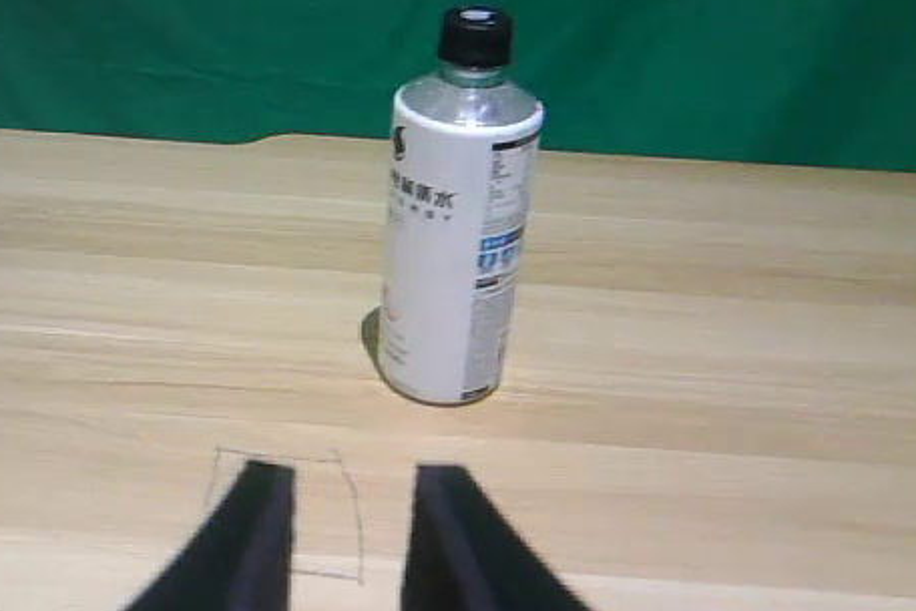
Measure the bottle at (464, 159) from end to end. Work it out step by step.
Real size ≈ 19.0 cm
Endpoints: (449, 402), (475, 7)
Apparent size = √((475 - 449)² + (402 - 7)²) = 396 px
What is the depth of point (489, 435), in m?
0.48
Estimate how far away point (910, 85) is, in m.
0.71
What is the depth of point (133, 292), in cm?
56.7
